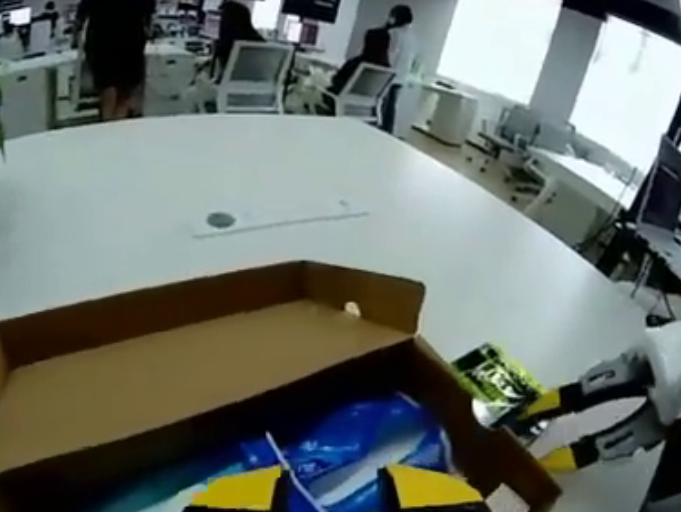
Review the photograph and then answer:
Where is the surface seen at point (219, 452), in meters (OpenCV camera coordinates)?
(-0.070, 0.111, 0.191)

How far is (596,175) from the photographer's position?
7.369 feet

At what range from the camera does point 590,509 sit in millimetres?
246

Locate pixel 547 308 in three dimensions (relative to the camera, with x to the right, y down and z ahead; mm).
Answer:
(313, 73, 520)

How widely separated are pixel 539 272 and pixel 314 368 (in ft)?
1.780

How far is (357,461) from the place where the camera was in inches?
8.25

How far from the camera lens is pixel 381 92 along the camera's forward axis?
297.6cm

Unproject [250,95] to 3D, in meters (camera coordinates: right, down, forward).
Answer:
(-0.626, -1.144, 2.514)

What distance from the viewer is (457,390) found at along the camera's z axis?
235 millimetres

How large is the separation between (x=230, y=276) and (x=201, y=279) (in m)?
0.028

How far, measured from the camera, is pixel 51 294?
32.5 cm

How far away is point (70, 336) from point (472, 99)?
516.7 cm

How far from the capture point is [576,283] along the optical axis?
0.626 metres

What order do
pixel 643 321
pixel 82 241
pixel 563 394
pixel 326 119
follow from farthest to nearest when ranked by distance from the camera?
pixel 326 119, pixel 643 321, pixel 82 241, pixel 563 394

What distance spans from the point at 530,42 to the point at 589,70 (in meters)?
0.911

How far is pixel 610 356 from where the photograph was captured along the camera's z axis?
459 millimetres

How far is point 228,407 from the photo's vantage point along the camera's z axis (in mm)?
187

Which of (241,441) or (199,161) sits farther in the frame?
(199,161)

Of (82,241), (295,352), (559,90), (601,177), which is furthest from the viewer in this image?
(559,90)

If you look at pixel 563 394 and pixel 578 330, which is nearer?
pixel 563 394

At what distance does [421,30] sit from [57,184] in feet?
20.673

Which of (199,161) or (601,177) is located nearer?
(199,161)

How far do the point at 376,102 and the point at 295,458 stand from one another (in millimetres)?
3172
